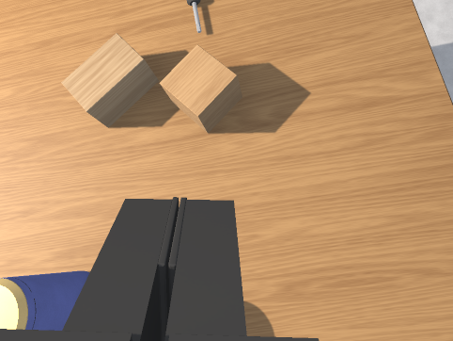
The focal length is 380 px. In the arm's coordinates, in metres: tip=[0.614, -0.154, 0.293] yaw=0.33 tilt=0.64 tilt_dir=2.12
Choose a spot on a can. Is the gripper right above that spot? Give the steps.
Can: pixel (21, 303)
Where the gripper would land if lowered vertically: (248, 246)
Error right in the image ≈ -0.152 m
Error up in the image ≈ -0.043 m
Image right, in the arm's axes = (cos(yaw), sin(yaw)) = (cos(0.33), sin(0.33)) = (0.946, 0.324)
Image up, in the arm's axes = (-sin(yaw), cos(yaw)) = (-0.324, 0.946)
Move = error right × image right + error up × image up = -0.152 × (0.946, 0.324) + (-0.043) × (-0.324, 0.946) = (-0.130, -0.090) m
New position = tip + move = (0.614, -0.154) + (-0.130, -0.090) = (0.484, -0.244) m
Distance to move = √((-0.130)² + (-0.090)²) = 0.158 m
Lined up (within 0.02 m)? 0.158 ≥ 0.02, so no
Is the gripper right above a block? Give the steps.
Block: pixel (202, 88)
Where the gripper would land if lowered vertically: (248, 246)
Error right in the image ≈ -0.039 m
Error up in the image ≈ 0.150 m
Image right, in the arm's axes = (cos(yaw), sin(yaw)) = (cos(0.33), sin(0.33)) = (0.946, 0.324)
Image up, in the arm's axes = (-sin(yaw), cos(yaw)) = (-0.324, 0.946)
Move = error right × image right + error up × image up = -0.039 × (0.946, 0.324) + 0.150 × (-0.324, 0.946) = (-0.085, 0.129) m
New position = tip + move = (0.614, -0.154) + (-0.085, 0.129) = (0.529, -0.025) m
Distance to move = √((-0.085)² + 0.129²) = 0.154 m
Lined up (within 0.02 m)? 0.154 ≥ 0.02, so no
